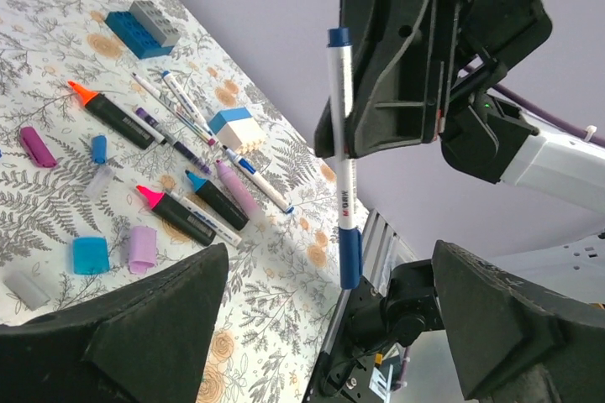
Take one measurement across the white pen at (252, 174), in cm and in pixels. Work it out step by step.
Actual span ≈ 13.9 cm
Opposite edges: (223, 146), (291, 212)
Apparent span = √((291 − 223)² + (212 − 146)²) = 95 px
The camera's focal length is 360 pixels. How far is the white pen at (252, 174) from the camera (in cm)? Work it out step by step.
Depth = focal length × actual span / apparent span = 360 × 13.9 / 95 = 52.7 cm
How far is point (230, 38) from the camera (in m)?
0.69
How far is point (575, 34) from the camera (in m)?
0.55
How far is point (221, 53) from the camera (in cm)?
66.7
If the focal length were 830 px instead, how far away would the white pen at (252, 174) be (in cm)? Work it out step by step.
Depth = focal length × actual span / apparent span = 830 × 13.9 / 95 = 121.4 cm
